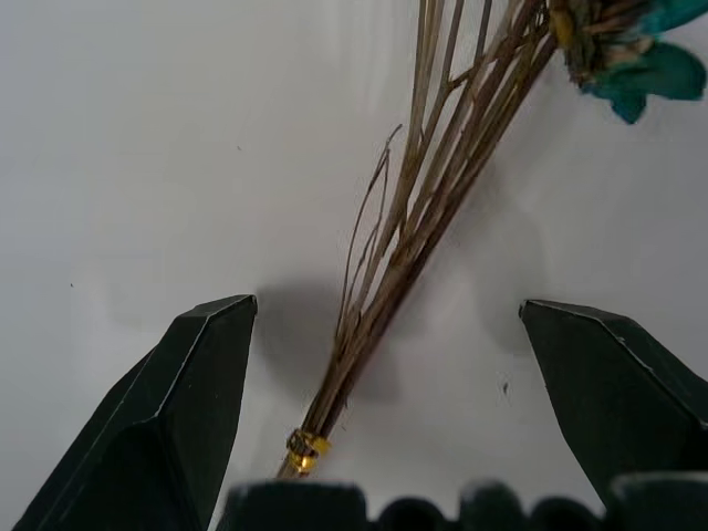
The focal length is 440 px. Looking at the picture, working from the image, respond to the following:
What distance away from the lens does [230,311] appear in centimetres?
8.8

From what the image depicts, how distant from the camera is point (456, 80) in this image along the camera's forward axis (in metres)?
0.10

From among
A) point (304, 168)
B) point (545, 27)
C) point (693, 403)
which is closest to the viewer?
point (693, 403)

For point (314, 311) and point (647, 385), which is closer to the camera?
point (647, 385)

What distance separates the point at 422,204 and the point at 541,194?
1.14 inches

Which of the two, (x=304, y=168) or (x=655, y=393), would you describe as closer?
(x=655, y=393)

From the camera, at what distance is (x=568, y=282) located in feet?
0.35

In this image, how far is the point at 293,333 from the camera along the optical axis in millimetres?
109

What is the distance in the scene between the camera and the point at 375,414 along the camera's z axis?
0.11 metres

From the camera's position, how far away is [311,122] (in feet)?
0.36

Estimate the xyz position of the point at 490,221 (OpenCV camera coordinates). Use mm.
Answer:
(34, -10, 106)

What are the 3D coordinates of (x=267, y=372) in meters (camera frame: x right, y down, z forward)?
(-0.021, 0.027, 0.109)

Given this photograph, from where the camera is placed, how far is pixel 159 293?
0.369ft

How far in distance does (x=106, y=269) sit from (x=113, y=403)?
0.205 ft

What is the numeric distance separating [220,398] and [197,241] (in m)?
0.05

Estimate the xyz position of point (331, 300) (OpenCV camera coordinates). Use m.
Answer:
(-0.004, 0.009, 0.109)

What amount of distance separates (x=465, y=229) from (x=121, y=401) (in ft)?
0.26

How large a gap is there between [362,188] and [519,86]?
4.1 centimetres

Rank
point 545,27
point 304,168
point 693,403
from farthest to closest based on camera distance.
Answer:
point 304,168
point 545,27
point 693,403

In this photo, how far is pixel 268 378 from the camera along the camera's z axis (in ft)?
0.36

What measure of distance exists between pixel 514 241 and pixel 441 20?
55 millimetres

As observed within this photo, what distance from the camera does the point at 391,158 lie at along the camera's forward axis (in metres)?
0.11

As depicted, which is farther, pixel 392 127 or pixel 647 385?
pixel 392 127
